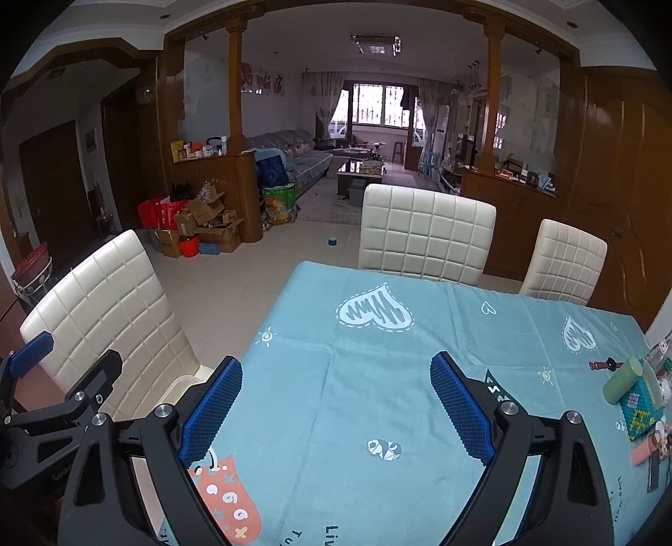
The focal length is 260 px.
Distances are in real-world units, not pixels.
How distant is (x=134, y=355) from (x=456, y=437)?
728 millimetres

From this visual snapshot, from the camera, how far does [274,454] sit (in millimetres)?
311

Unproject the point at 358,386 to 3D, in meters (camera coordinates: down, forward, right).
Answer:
(0.171, 0.414, 0.039)

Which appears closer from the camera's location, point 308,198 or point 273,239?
point 273,239

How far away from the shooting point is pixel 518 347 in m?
0.467

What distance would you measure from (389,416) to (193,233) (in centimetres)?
235.1

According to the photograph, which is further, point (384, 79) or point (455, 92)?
point (384, 79)

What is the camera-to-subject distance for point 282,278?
77.07 inches

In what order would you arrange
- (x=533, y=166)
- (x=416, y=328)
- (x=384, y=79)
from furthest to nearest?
(x=384, y=79)
(x=533, y=166)
(x=416, y=328)

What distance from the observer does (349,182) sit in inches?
127.12

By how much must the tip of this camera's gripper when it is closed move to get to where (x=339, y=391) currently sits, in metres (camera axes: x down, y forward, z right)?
(0.140, 0.277, 0.005)

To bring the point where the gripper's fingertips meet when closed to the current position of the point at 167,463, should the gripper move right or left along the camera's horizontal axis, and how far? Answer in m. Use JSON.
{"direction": "left", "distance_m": 0.049}

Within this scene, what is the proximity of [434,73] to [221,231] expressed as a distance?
16.530 ft

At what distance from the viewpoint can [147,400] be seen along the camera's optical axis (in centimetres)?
52.8

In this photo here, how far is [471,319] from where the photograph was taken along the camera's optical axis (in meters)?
0.544

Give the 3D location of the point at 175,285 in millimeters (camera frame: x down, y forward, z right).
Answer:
(2, 1842, -1318)

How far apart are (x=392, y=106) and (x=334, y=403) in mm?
6143

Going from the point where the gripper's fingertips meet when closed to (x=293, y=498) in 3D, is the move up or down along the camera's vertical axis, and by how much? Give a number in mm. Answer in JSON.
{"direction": "down", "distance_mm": 252}

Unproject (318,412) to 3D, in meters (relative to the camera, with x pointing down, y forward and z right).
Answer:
(0.201, 0.373, -0.027)

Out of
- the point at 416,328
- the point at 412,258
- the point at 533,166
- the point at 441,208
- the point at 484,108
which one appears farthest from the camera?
the point at 484,108

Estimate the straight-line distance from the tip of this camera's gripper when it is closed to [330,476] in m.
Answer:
0.280

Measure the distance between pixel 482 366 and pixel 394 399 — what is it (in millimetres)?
202

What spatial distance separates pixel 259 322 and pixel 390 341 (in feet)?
4.056

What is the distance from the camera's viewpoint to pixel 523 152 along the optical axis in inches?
66.17

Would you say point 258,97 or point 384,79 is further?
point 384,79

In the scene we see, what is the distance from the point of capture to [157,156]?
1853 mm

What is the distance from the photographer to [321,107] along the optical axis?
4.854 meters
